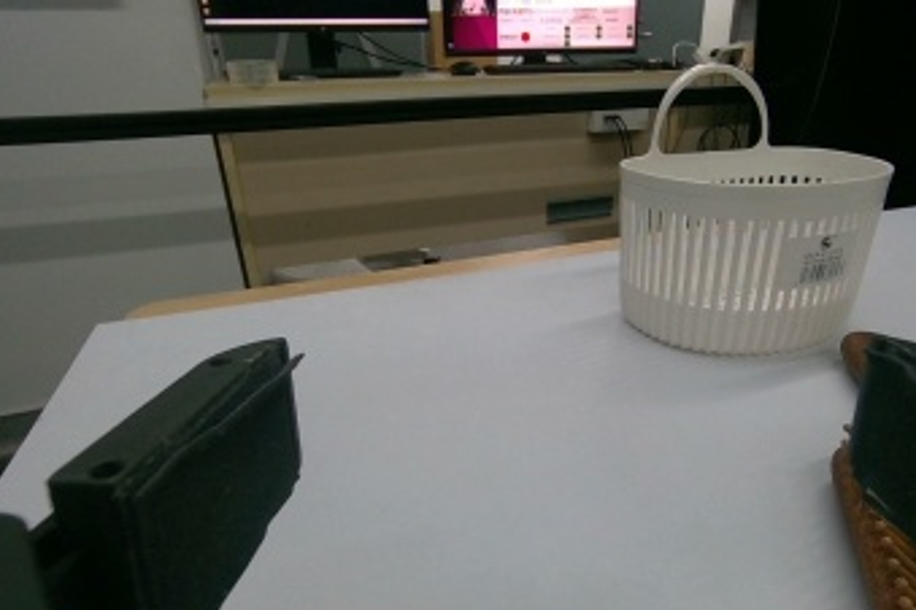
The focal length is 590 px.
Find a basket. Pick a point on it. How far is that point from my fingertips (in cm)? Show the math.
Where the fingertips would meet: at (559, 362), depth ≈ 11.4 cm
Basket: at (749, 246), depth ≈ 30.8 cm
Forward = object depth - fingertip depth = 30.8 - 11.4 = 19.4 cm
Right of the fingertips ≈ 11.7 cm
Down from the fingertips ≈ -4.8 cm
Distance = sqrt(forward^2 + right^2 + down^2) = sqrt(19.4^2 + 11.7^2 + (-4.8)^2) = 23.2 cm
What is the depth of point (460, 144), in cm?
147.3
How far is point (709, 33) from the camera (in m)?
4.71
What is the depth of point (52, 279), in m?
1.24
